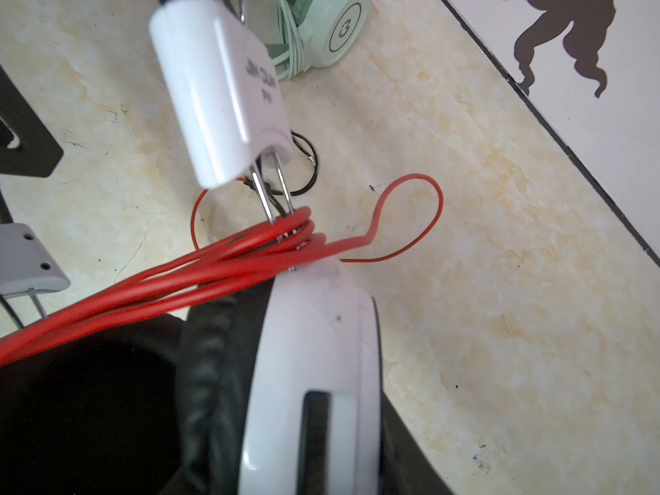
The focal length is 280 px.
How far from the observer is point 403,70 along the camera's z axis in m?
0.392

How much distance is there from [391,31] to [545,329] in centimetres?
43.9

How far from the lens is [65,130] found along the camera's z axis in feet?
0.845

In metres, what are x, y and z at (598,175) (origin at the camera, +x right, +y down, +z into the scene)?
(0.437, -0.112, 0.496)

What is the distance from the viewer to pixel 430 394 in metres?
0.345

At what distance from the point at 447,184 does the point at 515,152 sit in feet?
0.437

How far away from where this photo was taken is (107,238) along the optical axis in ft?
0.852

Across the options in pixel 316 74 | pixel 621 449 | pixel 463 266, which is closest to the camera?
pixel 316 74

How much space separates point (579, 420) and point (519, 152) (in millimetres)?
344

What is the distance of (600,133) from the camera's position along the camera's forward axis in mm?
461

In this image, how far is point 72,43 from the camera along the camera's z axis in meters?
0.268

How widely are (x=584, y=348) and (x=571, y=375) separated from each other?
0.043 metres

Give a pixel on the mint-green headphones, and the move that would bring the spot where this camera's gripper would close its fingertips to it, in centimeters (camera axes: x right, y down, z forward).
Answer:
(331,30), offset (1.1, -26.2, 19.0)

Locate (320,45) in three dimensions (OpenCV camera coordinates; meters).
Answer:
(-0.011, -0.207, 0.296)

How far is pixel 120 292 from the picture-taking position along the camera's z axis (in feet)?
0.248

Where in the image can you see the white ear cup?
(318, 342)

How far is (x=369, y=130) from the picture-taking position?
36.4 centimetres

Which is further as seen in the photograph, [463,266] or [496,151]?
[496,151]

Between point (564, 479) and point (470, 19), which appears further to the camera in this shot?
point (470, 19)
